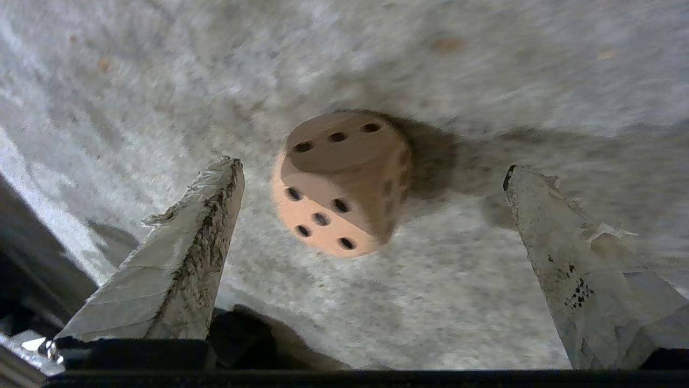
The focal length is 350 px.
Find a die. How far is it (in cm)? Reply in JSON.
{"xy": [343, 160], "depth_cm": 13.5}
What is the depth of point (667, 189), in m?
0.130
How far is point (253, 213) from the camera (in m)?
0.256
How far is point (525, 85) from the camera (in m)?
0.127
